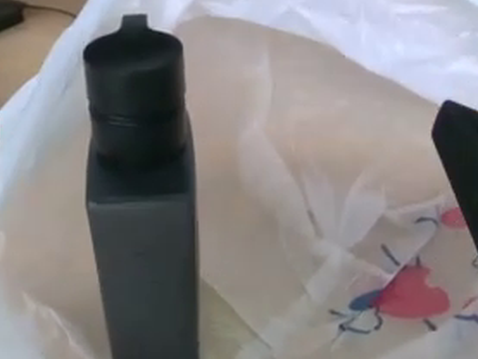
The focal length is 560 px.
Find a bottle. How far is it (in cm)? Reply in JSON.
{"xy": [142, 249], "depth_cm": 17.4}
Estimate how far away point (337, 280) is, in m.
0.264
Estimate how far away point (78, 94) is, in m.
0.208
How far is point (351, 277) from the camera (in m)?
0.266
